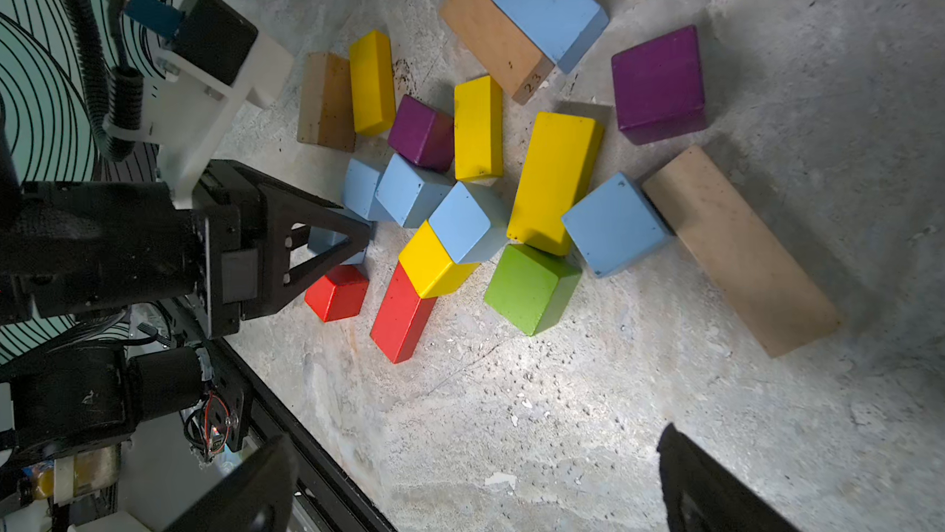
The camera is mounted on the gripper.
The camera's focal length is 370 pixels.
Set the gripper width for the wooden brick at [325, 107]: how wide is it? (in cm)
3.7 cm.
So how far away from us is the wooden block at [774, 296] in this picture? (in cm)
13.0 cm.
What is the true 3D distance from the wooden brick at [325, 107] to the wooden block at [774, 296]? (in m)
0.266 m.
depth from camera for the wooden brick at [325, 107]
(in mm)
258 mm.
